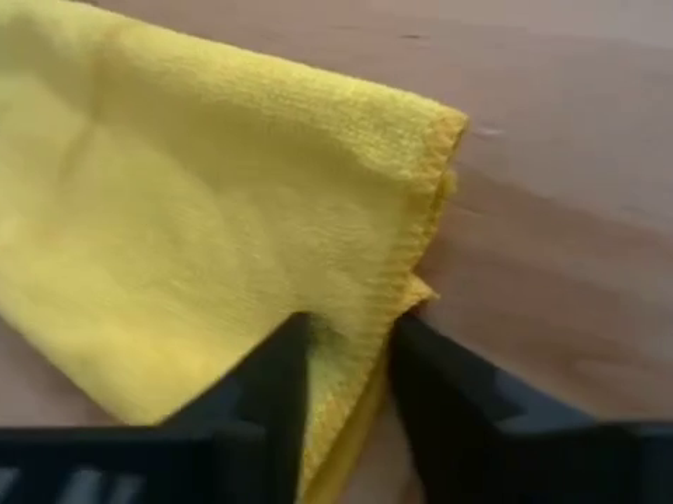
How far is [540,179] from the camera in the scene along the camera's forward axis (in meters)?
0.099

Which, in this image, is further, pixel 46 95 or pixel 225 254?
pixel 46 95

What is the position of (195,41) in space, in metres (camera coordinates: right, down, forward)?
(-0.037, -0.055, 0.116)

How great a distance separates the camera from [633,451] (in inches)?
1.48

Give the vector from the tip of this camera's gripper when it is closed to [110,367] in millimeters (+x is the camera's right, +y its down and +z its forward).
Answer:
(-67, 13, 11)

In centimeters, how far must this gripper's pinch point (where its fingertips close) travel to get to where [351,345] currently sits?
0.7

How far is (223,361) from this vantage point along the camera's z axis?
0.115 metres

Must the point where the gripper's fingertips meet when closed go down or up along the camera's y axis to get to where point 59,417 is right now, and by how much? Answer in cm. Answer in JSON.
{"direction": "down", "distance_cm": 3.2}

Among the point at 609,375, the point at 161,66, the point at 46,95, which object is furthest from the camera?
the point at 46,95

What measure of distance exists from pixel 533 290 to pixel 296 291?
5.2 centimetres

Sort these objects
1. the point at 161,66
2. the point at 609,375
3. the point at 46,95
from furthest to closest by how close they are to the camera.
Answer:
the point at 46,95 > the point at 161,66 > the point at 609,375

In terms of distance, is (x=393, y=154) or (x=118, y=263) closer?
(x=393, y=154)

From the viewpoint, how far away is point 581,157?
0.097m

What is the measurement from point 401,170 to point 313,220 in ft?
0.077

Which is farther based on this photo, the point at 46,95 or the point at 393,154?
the point at 46,95

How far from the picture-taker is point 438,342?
87 millimetres

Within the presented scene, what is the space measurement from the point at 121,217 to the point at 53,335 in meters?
0.040

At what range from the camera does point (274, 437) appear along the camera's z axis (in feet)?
0.197

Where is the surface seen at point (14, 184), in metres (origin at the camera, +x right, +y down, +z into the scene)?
(-0.106, -0.022, 0.144)

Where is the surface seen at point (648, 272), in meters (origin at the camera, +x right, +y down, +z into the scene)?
(0.060, 0.004, 0.091)

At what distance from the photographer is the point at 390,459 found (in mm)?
102

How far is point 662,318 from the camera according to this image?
0.294 ft

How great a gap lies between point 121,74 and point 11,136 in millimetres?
55

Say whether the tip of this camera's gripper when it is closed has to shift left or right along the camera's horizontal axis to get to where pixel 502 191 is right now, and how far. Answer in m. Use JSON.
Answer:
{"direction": "right", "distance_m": 0.031}

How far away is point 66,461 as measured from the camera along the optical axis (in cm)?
3.4

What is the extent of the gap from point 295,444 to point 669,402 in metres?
0.070
